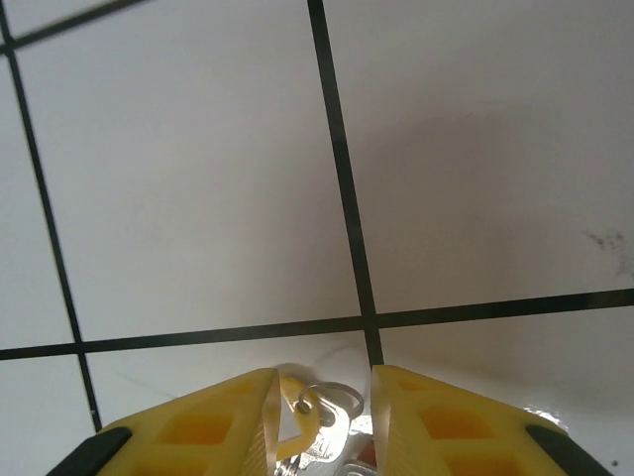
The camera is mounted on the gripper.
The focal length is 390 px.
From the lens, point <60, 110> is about 122 mm away.
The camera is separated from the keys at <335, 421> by 111 mm.
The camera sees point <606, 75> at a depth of 84 mm.
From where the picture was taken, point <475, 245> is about 96 mm away.
